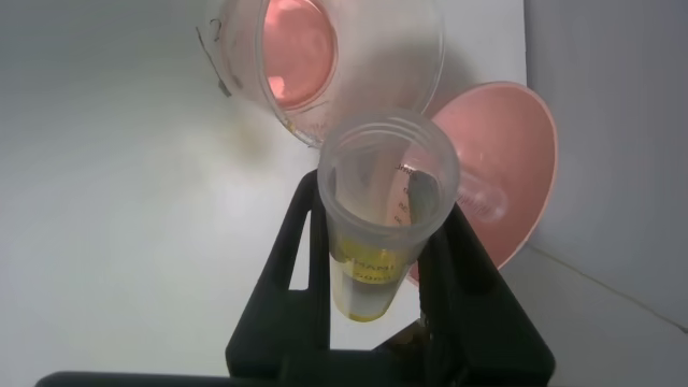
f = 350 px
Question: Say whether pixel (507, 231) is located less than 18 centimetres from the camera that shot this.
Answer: no

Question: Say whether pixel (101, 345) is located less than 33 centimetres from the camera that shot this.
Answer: yes

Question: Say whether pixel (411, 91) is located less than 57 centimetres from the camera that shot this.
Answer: yes

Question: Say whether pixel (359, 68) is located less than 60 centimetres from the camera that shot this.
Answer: yes

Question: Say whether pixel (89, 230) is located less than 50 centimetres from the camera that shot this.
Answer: yes

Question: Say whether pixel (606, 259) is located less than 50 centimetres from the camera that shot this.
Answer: yes

